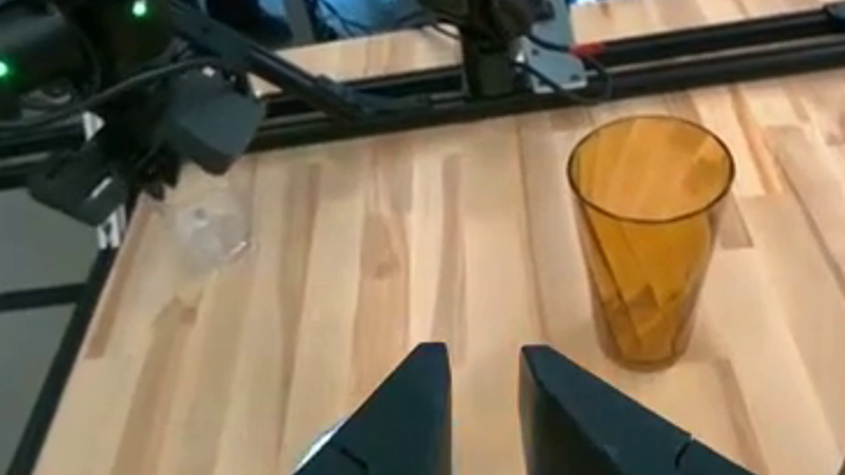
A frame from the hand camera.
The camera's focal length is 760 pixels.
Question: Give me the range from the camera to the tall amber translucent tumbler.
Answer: 46.7 cm

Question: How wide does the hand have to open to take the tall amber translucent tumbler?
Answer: 7.9 cm

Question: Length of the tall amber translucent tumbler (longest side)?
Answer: 15.4 cm

